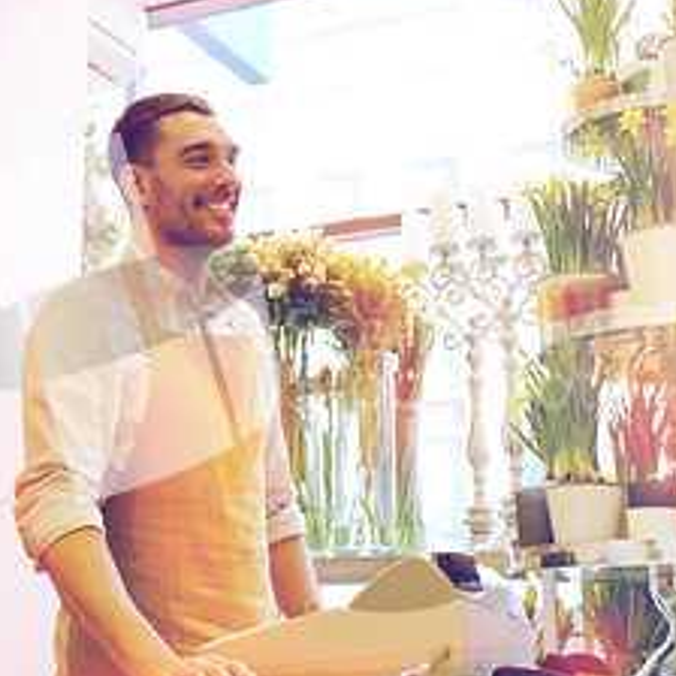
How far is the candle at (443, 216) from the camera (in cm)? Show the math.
Endpoints: (442, 188), (444, 251)
Physical size ≈ 14.2 cm
Size in pixels = sqrt((444 - 442)^2 + (251 - 188)^2) = 63 px
Focal length ≈ 1210 px
Depth = focal length * physical size / size in pixels = 1210 * 14.2 / 63 = 272.7 cm
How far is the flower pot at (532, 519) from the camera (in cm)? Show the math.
Endpoints: (527, 486), (536, 545)
Physical size ≈ 7.6 cm
Size in pixels = sqrt((536 - 527)^2 + (545 - 486)^2) = 60 px
Depth = focal length * physical size / size in pixels = 1210 * 7.6 / 60 = 153.3 cm
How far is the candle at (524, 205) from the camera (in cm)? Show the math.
Endpoints: (518, 181), (532, 238)
Physical size ≈ 13.2 cm
Size in pixels = sqrt((532 - 518)^2 + (238 - 181)^2) = 59 px
Depth = focal length * physical size / size in pixels = 1210 * 13.2 / 59 = 270.7 cm
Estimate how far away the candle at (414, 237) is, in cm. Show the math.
Endpoints: (414, 211), (416, 263)
Physical size ≈ 12.8 cm
Size in pixels = sqrt((416 - 414)^2 + (263 - 211)^2) = 52 px
Depth = focal length * physical size / size in pixels = 1210 * 12.8 / 52 = 297.8 cm
